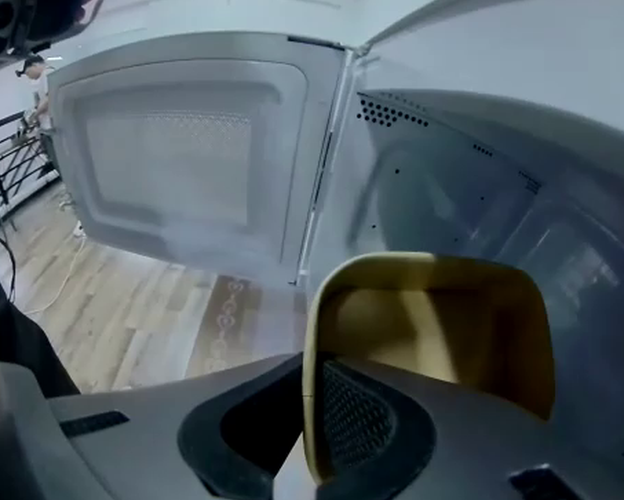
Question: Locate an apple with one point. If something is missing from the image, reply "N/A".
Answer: N/A

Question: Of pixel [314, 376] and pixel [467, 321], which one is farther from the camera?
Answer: pixel [467, 321]

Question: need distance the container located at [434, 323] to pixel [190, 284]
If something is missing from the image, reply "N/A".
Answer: around 121.8 centimeters

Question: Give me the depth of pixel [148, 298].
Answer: around 93.7 centimeters

